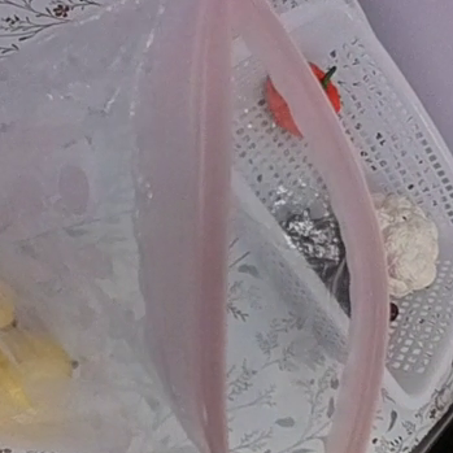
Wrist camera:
Q1. How long is it, the white cauliflower located at (410,232)?
A1. around 10.2 cm

